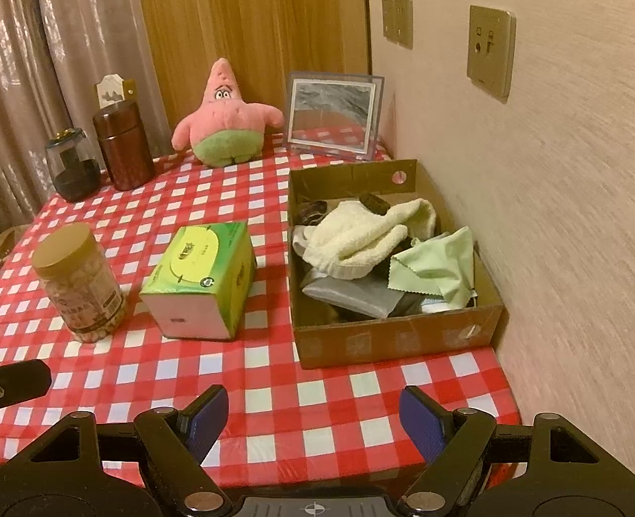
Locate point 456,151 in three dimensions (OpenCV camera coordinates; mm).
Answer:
(176, -139, 448)

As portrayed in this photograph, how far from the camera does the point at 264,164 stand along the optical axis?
0.780 m

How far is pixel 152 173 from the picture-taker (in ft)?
2.668

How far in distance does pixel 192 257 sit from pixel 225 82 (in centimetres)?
53.2

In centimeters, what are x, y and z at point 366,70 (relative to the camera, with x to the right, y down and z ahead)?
(11.8, -45.4, 82.8)

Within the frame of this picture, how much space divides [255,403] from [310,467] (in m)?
0.089

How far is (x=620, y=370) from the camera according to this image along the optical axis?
184 millimetres

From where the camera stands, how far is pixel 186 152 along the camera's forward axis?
0.889 metres

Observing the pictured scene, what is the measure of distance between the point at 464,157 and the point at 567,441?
16.14 inches

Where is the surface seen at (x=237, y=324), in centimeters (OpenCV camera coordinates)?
(-9.4, 7.6, 43.5)

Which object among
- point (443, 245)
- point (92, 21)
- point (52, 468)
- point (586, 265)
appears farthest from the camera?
point (92, 21)

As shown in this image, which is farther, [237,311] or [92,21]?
[92,21]

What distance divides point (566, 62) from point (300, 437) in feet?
1.273

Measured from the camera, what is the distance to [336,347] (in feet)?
1.191

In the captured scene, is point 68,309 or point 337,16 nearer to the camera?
point 68,309

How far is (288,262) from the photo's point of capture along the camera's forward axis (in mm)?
422

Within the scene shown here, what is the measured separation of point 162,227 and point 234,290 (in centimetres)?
30.0

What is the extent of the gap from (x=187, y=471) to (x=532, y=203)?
1.077 ft

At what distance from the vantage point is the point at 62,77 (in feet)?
4.552

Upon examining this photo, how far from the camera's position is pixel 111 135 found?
2.322 ft

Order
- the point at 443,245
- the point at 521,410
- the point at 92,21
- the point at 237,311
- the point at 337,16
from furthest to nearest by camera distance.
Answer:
the point at 92,21 > the point at 337,16 > the point at 237,311 > the point at 443,245 > the point at 521,410

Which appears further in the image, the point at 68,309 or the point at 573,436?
the point at 68,309

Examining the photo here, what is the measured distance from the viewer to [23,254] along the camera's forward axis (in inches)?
25.14
